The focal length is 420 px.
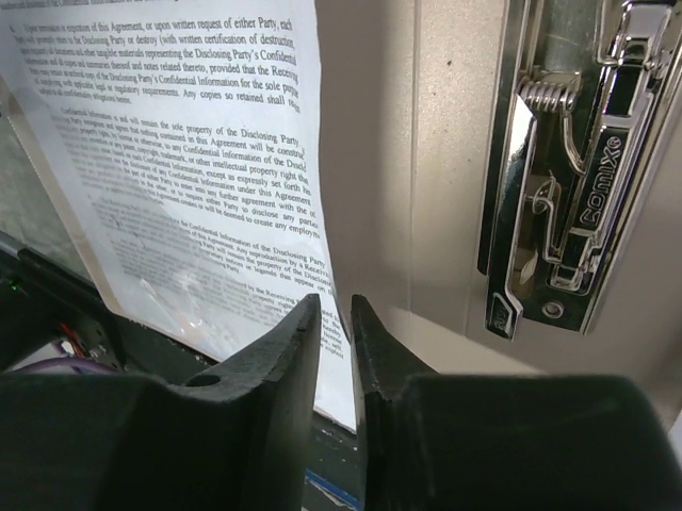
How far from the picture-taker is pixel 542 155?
3.94 inches

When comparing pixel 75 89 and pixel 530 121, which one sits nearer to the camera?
pixel 530 121

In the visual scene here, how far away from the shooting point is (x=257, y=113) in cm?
13.8

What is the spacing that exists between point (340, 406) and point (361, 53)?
166 millimetres

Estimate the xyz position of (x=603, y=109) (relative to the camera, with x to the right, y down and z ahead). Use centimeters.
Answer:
(5.5, -3.1, 8.9)

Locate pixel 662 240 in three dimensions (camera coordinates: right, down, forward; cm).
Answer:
(7.4, -0.3, 9.8)

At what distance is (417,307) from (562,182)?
65 mm

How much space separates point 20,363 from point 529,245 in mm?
426

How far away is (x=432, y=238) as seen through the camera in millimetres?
130

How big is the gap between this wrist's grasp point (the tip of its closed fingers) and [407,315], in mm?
27

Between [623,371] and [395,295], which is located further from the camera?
[395,295]

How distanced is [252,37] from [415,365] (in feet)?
0.341

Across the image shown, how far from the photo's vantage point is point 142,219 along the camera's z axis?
0.215 meters

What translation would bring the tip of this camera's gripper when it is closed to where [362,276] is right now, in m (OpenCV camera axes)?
(0.010, -0.010, 0.005)

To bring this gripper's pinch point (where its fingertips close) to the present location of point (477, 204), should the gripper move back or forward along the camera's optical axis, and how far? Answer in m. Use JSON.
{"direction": "back", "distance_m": 0.033}

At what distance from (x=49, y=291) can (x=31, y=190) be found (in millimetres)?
102

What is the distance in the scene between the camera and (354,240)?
146 mm

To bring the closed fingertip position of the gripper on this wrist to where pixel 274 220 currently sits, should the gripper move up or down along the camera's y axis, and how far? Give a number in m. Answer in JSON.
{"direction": "up", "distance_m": 0.031}

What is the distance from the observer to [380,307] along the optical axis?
15.8 cm

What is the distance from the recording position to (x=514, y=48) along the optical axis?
9.2cm

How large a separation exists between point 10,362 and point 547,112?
1.332 ft

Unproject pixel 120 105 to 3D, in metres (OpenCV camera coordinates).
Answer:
(-0.095, -0.061, 0.172)

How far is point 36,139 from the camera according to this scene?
227 mm

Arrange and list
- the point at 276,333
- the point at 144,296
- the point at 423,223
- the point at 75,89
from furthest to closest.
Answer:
1. the point at 144,296
2. the point at 75,89
3. the point at 423,223
4. the point at 276,333

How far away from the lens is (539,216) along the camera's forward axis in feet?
0.355

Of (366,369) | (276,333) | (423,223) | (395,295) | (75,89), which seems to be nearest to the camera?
(366,369)

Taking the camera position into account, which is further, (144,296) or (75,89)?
(144,296)
